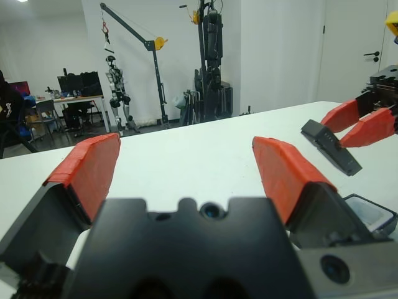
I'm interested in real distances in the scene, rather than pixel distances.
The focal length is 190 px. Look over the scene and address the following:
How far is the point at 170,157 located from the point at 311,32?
10.117 ft

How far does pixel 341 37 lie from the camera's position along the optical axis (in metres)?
2.211

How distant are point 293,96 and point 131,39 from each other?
2467 mm

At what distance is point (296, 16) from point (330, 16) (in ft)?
1.291

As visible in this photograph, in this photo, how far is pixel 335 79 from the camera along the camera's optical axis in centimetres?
241.2

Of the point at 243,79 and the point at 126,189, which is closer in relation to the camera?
the point at 126,189

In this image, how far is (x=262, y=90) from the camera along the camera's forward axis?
2628 mm

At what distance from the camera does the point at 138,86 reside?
2.880 meters

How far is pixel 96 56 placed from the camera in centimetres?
263.0

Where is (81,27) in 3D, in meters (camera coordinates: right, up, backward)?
(-1.639, 2.006, -2.878)

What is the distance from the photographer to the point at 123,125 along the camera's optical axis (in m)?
2.908

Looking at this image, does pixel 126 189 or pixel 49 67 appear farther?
pixel 49 67

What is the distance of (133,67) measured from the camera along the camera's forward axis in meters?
2.771

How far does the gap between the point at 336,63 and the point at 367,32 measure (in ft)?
1.443

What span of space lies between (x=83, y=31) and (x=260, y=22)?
8.596 feet

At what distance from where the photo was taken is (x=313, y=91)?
276.2 cm

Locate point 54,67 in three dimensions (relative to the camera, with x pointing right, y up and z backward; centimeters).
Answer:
(-215.1, 143.4, -300.6)

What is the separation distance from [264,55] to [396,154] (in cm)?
252.5

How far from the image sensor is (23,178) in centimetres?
42.9

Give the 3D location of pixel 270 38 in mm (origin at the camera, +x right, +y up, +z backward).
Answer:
(1066, 1510, -2389)

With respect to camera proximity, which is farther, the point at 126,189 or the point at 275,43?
the point at 275,43
